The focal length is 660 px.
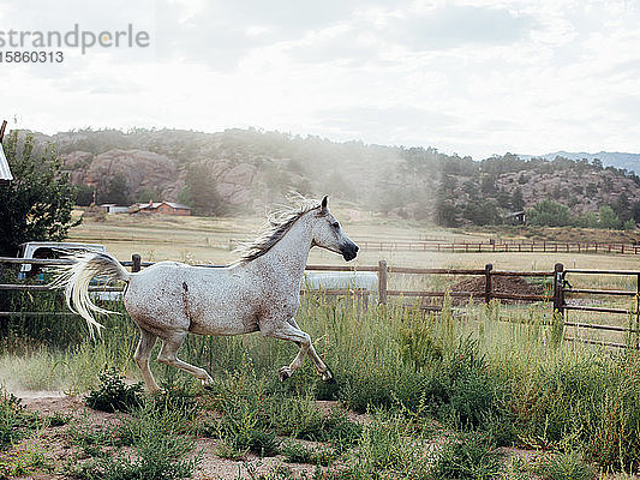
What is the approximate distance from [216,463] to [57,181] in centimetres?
1525

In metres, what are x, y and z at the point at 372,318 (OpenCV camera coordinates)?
(0.67, 0.99, 8.26)

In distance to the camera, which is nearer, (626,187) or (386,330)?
(386,330)

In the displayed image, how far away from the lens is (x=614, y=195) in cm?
5302

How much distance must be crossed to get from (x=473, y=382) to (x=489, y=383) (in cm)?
23

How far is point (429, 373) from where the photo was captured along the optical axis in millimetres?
7018

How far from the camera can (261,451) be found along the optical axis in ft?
17.2

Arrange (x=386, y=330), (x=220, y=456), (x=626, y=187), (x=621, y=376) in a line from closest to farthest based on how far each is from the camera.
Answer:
(x=220, y=456)
(x=621, y=376)
(x=386, y=330)
(x=626, y=187)

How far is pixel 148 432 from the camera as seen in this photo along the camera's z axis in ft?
17.2

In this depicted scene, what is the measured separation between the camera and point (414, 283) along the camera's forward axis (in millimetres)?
14938

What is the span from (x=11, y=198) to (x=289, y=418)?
1370 cm

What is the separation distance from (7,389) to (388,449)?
17.1ft

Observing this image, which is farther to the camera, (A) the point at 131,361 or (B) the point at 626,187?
(B) the point at 626,187

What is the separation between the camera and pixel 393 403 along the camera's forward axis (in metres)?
6.39

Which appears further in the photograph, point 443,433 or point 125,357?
point 125,357

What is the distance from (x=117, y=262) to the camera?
21.2 feet

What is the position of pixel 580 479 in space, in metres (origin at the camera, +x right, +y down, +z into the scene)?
(1.87, 1.72, 4.65)

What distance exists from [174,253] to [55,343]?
1162 centimetres

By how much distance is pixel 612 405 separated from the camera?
5.65 meters

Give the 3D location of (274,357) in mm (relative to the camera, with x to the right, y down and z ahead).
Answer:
(-543, 1395, 7823)

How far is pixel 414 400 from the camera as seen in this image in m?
6.42

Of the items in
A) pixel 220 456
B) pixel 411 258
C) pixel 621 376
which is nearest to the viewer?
pixel 220 456

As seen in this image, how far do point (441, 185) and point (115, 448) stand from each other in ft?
148
